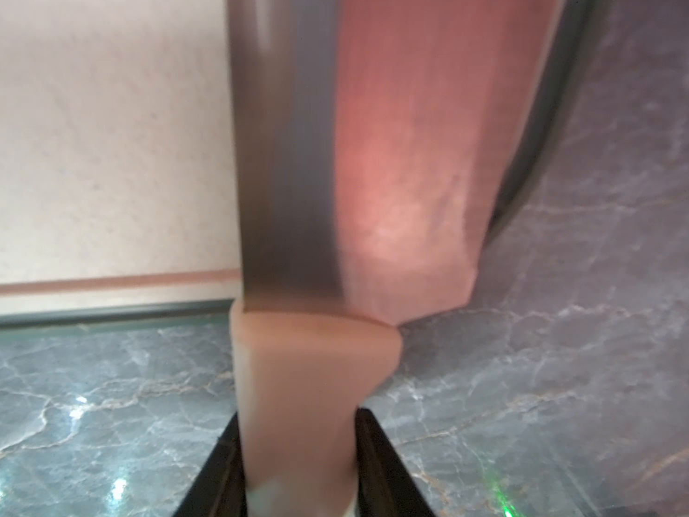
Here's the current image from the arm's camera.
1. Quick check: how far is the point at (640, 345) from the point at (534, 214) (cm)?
About 7.6 centimeters.
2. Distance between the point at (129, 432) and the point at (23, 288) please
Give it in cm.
About 6.1 centimeters.
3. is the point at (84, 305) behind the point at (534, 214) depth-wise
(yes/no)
No.
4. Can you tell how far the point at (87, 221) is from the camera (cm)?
About 5.3 centimeters.
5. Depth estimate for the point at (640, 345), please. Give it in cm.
About 12.4 centimeters.
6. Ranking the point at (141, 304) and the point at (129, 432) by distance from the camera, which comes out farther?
The point at (129, 432).
